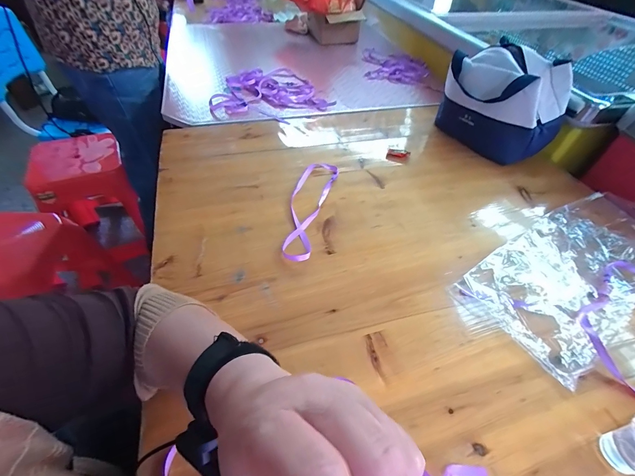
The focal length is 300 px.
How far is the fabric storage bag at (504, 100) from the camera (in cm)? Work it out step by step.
Endpoints: (445, 79), (563, 120)
True size ≈ 27.3 cm
Apparent size = √((563 − 445)² + (120 − 79)²) = 125 px
Depth = focal length × true size / apparent size = 300 × 27.3 / 125 = 65.5 cm
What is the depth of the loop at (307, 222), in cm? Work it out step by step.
Endpoints: (323, 163), (288, 260)
True size ≈ 18.2 cm
Apparent size = √((323 − 288)² + (260 − 163)²) = 103 px
Depth = focal length × true size / apparent size = 300 × 18.2 / 103 = 53.0 cm
